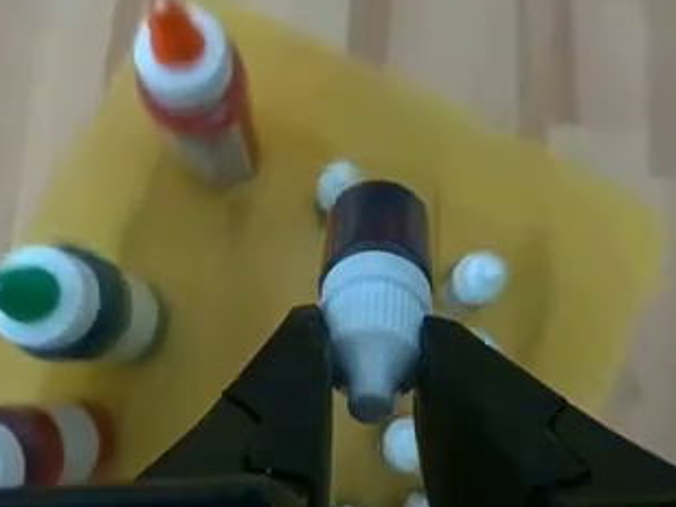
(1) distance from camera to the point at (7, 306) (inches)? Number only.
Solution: 6.9
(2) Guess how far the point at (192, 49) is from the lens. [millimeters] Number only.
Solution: 195
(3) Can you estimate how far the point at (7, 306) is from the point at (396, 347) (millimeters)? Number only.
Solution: 119
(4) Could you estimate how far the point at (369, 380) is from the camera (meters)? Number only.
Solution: 0.095
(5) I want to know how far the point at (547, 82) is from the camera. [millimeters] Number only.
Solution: 306
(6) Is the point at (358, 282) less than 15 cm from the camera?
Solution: Yes
